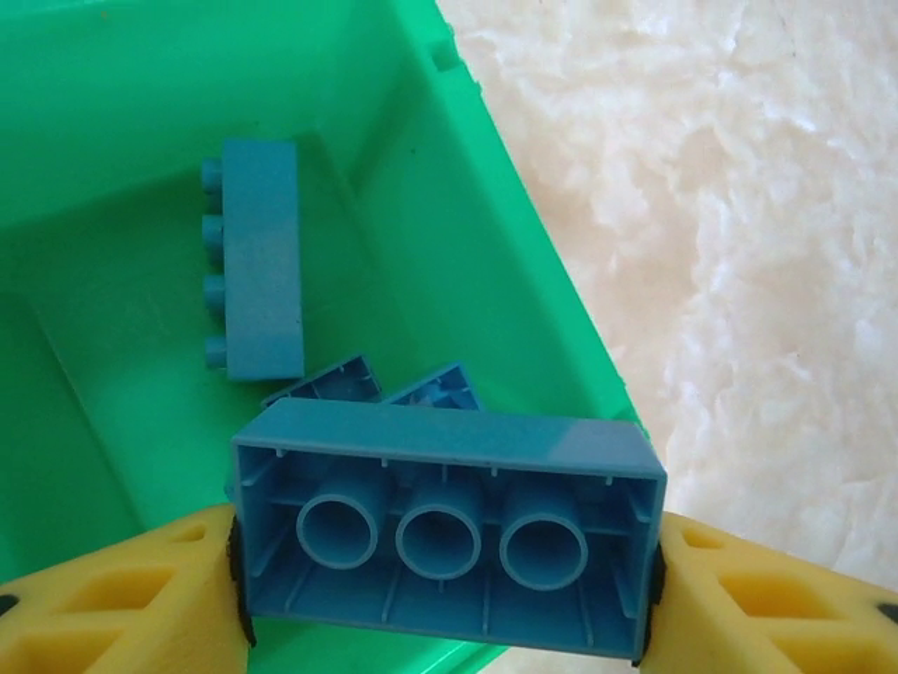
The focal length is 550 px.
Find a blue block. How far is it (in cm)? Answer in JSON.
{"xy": [444, 485], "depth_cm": 8.6}
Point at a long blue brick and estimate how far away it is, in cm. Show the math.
Pixel: (256, 260)
Opposite edges: (249, 140), (255, 379)
Size in the image = sqrt((255 - 249)^2 + (379 - 140)^2) = 239 px
Actual size: about 6.4 cm
Depth = focal length * actual size / size in the image = 550 * 6.4 / 239 = 14.7 cm
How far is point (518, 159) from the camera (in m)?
0.211
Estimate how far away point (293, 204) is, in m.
0.150
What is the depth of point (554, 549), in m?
0.087
